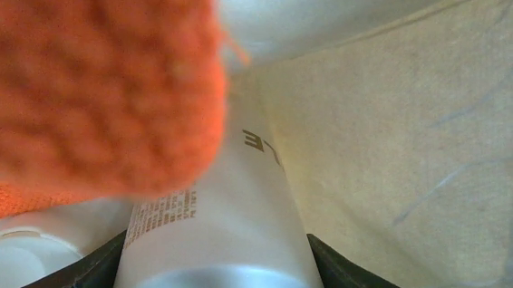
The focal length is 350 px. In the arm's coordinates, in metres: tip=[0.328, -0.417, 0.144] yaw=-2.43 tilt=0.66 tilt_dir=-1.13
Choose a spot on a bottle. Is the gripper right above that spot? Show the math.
Bottle: pixel (214, 264)
Spot straight below the gripper: (216, 239)
Gap right in the image ≈ -0.012 m
Gap up in the image ≈ 0.017 m, ignoring height (the point only appears below the landing spot because of the viewpoint)
Image right, in the arm's axes = (cos(yaw), sin(yaw)) = (cos(-2.43), sin(-2.43)) = (-0.757, -0.653)
Image up, in the arm's axes = (-sin(yaw), cos(yaw)) = (0.653, -0.757)
Move = gap right × image right + gap up × image up = -0.012 × (-0.757, -0.653) + 0.017 × (0.653, -0.757) = (0.020, -0.005) m
New position = tip + move = (0.328, -0.417) + (0.020, -0.005) = (0.348, -0.422) m
Distance to move = √(0.020² + (-0.005)²) = 0.021 m
Lined up (within 0.02 m)? 0.021 ≥ 0.02, so no
